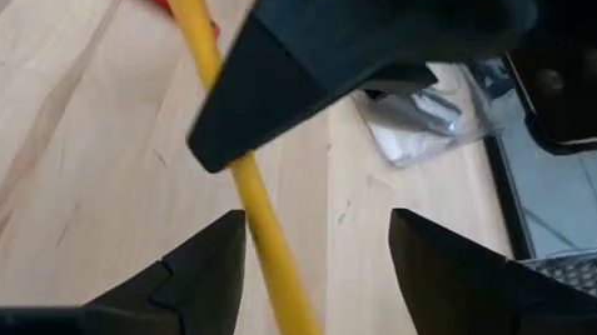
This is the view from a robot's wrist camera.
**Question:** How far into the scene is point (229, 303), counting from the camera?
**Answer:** Around 8.5 centimeters.

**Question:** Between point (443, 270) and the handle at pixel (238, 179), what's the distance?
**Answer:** Around 5.4 centimeters.

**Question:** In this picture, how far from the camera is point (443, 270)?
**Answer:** Around 8.0 centimeters.

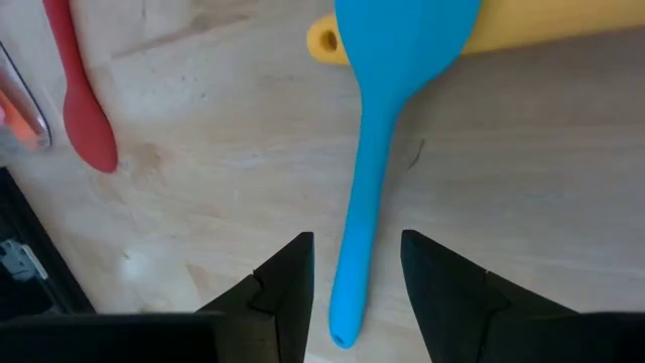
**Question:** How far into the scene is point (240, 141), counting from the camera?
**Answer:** Around 14.8 centimeters.

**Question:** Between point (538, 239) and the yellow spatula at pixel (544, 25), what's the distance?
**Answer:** Around 6.2 centimeters.

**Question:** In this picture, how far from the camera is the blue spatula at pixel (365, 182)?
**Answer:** Around 10.5 centimeters.

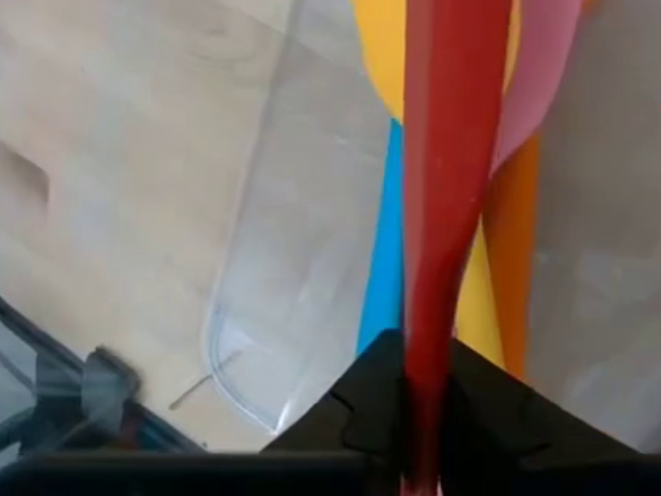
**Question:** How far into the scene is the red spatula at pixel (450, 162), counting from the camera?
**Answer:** Around 6.5 centimeters.

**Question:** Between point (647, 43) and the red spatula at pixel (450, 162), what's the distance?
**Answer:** Around 7.8 centimeters.

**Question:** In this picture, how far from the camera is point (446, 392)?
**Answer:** Around 7.9 centimeters.

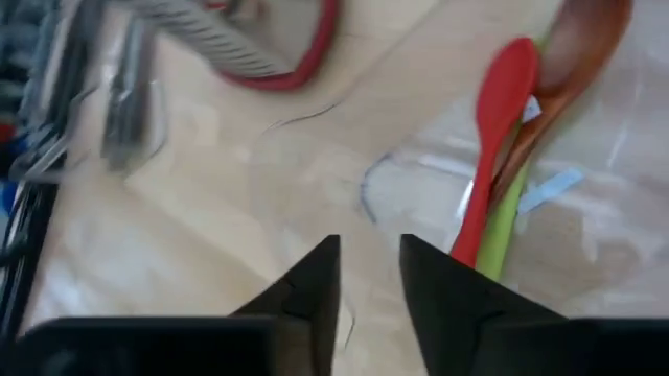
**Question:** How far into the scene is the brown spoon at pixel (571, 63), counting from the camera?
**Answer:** Around 18.4 centimeters.

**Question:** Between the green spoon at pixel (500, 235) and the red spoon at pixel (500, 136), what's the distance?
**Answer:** Around 6.3 centimeters.

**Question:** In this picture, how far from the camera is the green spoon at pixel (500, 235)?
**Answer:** Around 21.4 centimeters.

